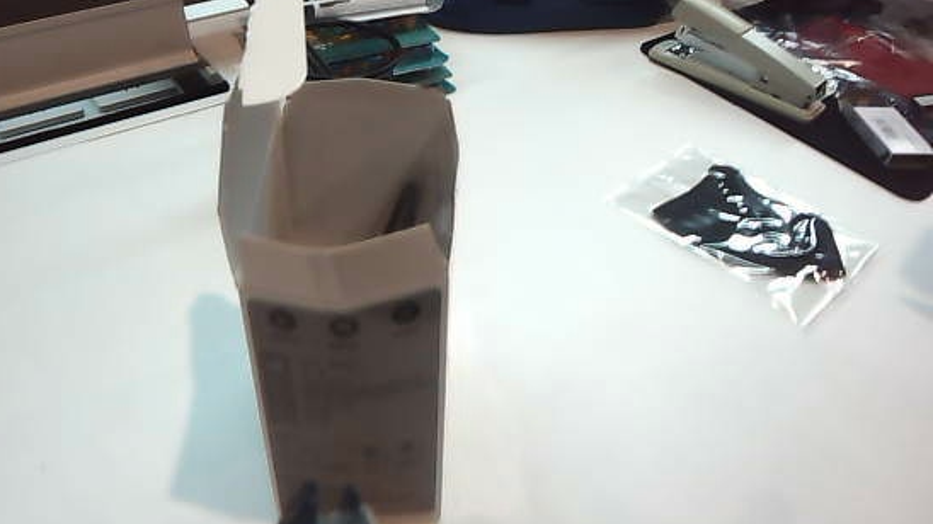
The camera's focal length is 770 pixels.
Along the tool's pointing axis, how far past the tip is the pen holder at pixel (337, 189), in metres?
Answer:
0.291
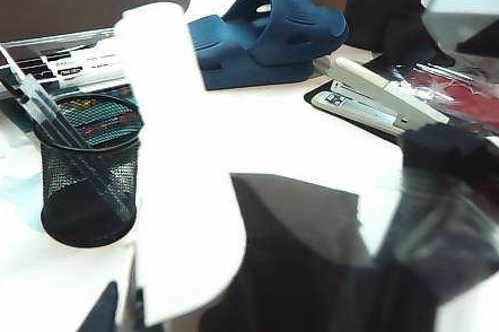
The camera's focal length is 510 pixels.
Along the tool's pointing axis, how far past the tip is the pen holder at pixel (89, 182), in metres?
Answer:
0.283
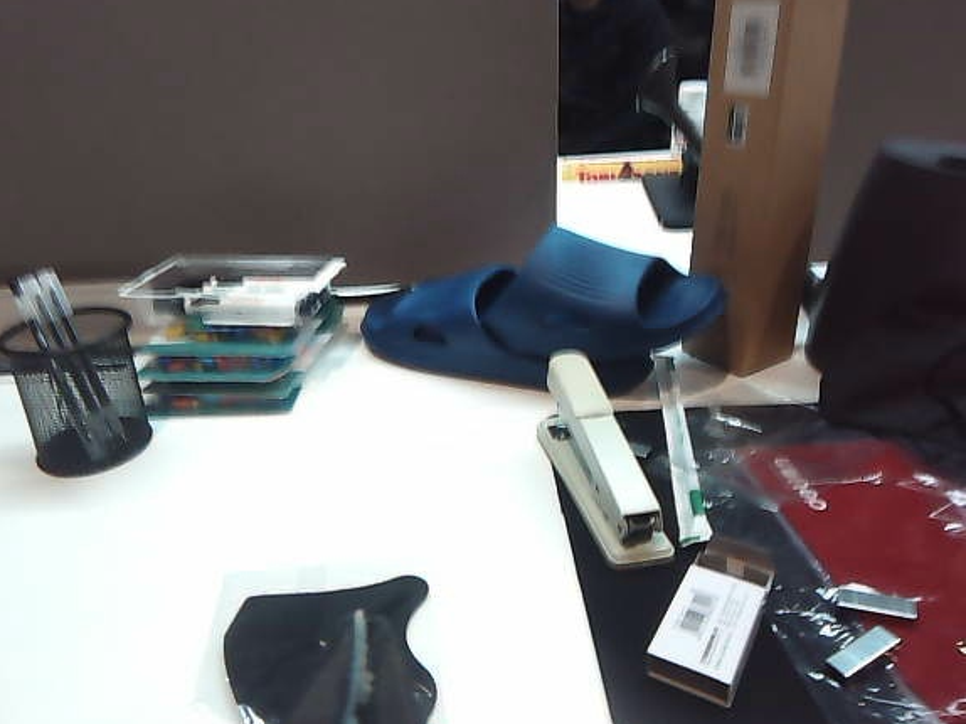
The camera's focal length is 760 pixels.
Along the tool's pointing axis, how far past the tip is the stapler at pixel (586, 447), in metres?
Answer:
0.308
